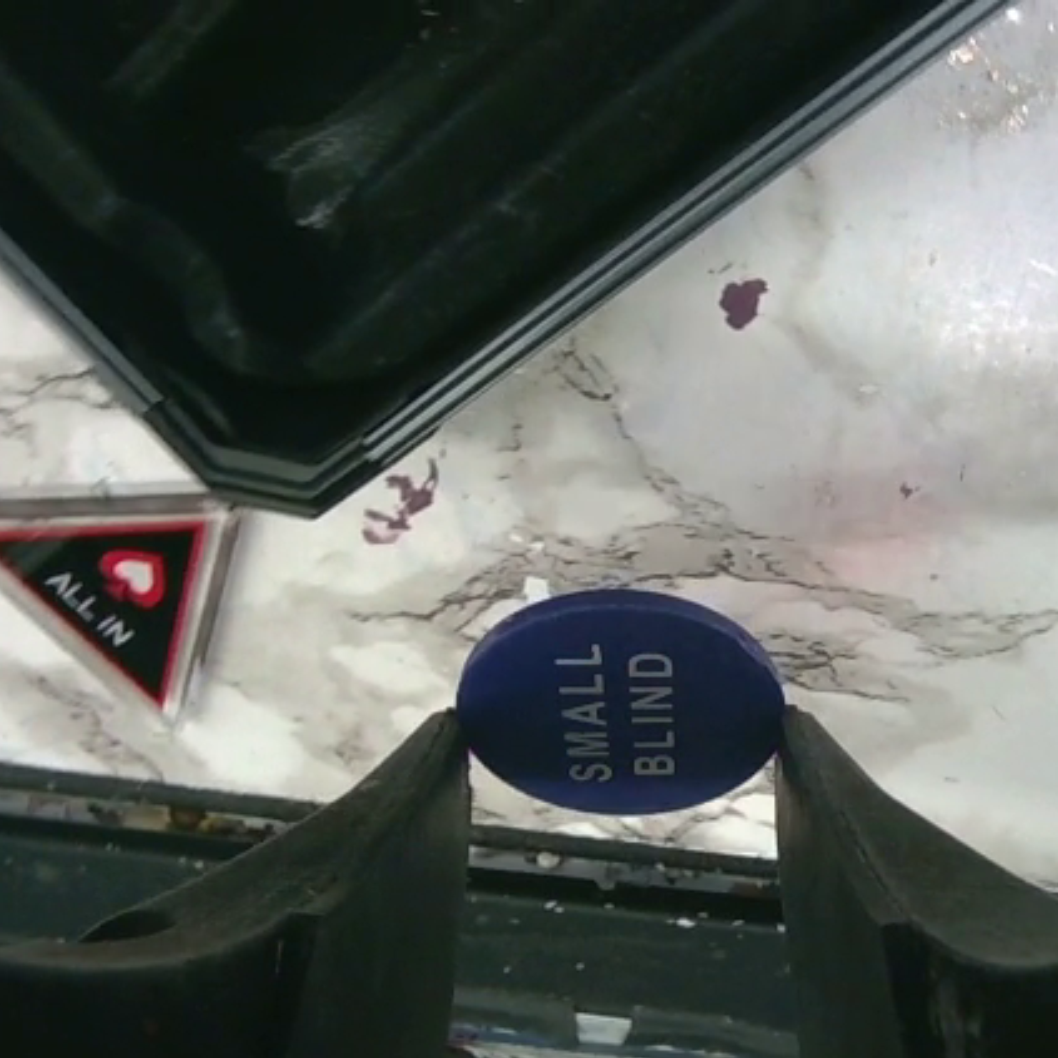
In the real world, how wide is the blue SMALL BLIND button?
5 centimeters

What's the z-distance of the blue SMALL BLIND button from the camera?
14 centimeters

